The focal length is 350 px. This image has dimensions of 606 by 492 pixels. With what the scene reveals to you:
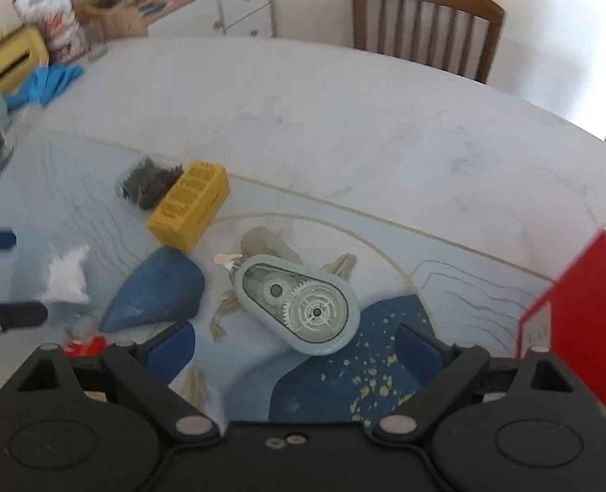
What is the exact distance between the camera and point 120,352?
84 mm

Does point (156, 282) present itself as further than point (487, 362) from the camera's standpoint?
Yes

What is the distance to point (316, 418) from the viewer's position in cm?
19.1

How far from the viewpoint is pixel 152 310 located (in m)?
0.237

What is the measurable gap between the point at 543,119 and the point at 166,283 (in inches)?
18.99

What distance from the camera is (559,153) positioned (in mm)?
320

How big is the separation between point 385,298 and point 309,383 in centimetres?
7.9

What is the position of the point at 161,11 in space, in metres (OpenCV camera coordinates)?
(-0.335, -0.559, 0.635)

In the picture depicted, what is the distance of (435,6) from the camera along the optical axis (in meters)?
0.789

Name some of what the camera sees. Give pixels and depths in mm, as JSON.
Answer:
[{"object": "red-sided cardboard box", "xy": [583, 328], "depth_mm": 128}, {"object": "correction-tape dispenser", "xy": [298, 305], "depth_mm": 212}]

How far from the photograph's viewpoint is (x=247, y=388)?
0.204 meters

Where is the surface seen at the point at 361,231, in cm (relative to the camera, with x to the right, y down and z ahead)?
(4.5, -1.1, 26.8)

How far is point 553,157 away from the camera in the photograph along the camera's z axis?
316mm

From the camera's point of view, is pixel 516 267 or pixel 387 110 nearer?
pixel 516 267

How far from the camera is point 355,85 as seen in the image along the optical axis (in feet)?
1.295

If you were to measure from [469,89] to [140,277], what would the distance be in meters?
0.445

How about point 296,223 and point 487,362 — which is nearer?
point 487,362

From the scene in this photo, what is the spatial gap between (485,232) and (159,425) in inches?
10.98
